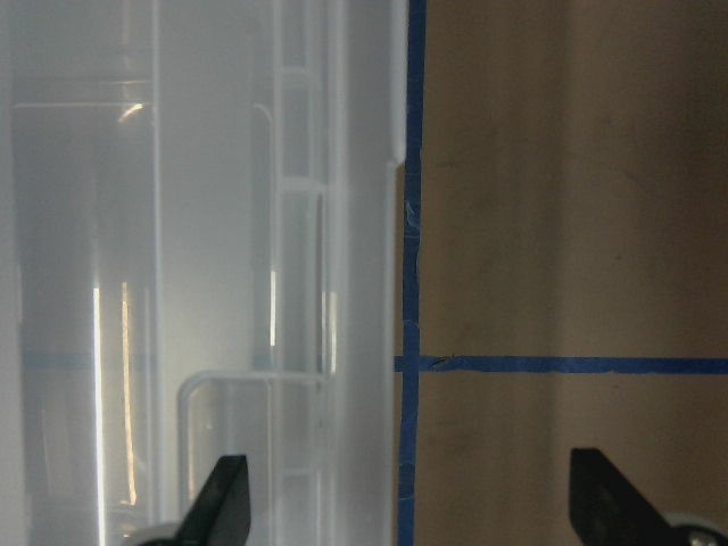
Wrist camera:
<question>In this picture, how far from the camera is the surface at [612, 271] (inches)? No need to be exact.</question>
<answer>12in</answer>
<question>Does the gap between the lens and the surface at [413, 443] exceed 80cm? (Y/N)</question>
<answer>N</answer>
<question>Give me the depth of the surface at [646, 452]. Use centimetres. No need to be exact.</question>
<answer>33cm</answer>
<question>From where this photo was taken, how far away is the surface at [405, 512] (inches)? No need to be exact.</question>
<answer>13in</answer>
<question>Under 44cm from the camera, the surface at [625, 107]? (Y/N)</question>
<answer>Y</answer>
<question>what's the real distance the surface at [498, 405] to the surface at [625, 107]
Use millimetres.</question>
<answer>193mm</answer>
